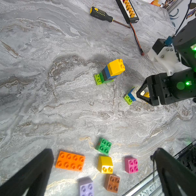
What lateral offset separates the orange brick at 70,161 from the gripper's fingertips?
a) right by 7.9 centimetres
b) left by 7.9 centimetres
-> b)
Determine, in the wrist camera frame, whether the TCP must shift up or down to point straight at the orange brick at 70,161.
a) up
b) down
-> b)
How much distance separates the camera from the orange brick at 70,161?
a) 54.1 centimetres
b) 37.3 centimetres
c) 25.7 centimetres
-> c)
